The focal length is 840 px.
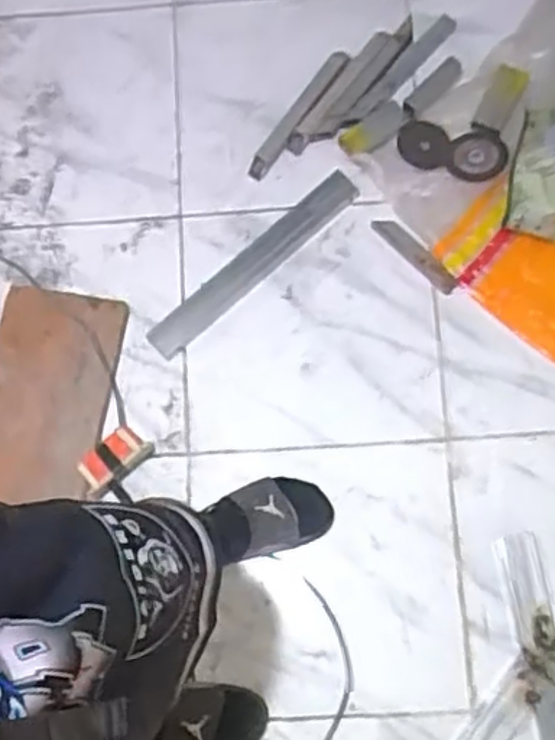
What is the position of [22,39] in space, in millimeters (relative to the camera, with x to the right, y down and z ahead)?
(-424, -544, 1469)

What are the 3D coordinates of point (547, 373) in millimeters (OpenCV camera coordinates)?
(396, 6, 1241)

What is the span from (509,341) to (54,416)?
687mm

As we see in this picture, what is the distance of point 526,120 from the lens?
134.1 centimetres

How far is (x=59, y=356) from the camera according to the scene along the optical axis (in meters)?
1.255

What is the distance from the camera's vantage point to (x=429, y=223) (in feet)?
4.323

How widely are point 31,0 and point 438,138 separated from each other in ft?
2.315

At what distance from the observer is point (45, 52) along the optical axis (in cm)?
146.0

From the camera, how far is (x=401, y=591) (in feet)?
3.843

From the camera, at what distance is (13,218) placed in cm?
133.2

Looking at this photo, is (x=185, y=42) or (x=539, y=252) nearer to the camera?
(x=539, y=252)

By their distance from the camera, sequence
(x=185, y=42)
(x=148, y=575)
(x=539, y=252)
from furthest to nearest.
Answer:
(x=185, y=42) > (x=539, y=252) > (x=148, y=575)

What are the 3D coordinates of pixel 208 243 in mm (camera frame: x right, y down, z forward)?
(-106, -193, 1333)

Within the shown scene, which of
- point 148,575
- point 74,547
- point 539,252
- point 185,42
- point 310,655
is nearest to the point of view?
point 74,547

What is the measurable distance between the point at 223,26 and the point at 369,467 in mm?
776

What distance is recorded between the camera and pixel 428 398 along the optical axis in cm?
124.0

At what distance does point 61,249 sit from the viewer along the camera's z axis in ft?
4.360

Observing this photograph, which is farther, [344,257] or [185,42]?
[185,42]

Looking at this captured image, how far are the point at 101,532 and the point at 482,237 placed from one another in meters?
0.891

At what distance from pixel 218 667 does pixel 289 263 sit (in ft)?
2.004

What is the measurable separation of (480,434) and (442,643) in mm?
306

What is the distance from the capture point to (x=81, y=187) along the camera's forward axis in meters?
1.346
